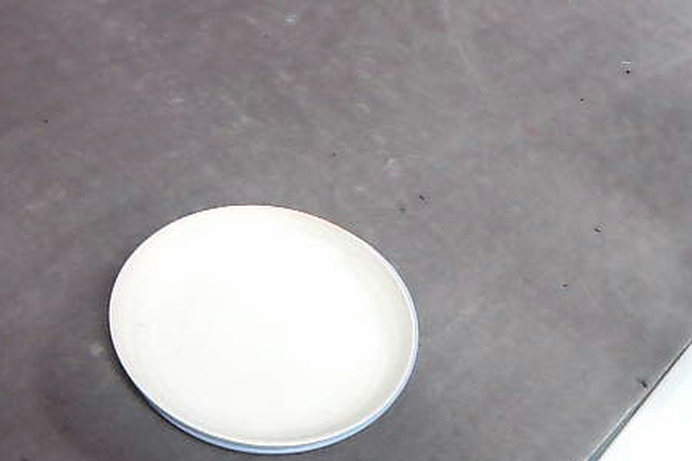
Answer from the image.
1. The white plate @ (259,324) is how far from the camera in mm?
around 514 mm
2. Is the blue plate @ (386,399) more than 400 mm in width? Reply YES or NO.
NO
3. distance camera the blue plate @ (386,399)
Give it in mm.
around 490 mm
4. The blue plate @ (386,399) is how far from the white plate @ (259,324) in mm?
around 111 mm
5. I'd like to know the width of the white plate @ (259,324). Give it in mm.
around 209 mm
